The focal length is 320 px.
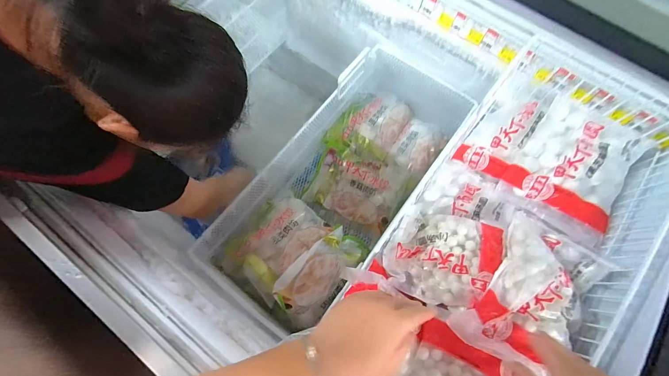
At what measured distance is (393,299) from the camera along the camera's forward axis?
318mm

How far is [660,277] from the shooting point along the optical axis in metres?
0.420

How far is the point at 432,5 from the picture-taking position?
2.132 ft

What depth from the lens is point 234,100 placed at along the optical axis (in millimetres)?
418

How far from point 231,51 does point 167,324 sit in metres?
0.347

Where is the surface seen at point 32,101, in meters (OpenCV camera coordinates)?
(-0.343, -0.098, 0.361)

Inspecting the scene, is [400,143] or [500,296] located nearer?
[500,296]

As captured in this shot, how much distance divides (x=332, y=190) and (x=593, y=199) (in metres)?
0.508

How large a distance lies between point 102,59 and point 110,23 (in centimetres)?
3.9

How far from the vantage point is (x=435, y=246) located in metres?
0.459

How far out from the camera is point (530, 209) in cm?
54.1

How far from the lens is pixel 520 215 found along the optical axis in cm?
48.0

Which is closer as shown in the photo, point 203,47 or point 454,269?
point 203,47

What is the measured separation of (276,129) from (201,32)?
735 millimetres

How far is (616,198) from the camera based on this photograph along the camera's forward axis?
1.782 ft

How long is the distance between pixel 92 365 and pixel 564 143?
0.824 m

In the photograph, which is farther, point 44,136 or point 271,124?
point 271,124

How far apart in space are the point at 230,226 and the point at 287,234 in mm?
115

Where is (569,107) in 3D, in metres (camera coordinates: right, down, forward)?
(0.416, -0.142, 0.561)

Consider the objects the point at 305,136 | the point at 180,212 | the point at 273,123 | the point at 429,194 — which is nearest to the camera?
the point at 429,194

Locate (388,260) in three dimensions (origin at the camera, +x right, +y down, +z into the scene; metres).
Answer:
(0.079, 0.106, 0.465)

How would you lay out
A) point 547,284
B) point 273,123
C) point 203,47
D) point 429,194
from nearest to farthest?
1. point 203,47
2. point 547,284
3. point 429,194
4. point 273,123

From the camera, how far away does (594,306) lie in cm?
46.9
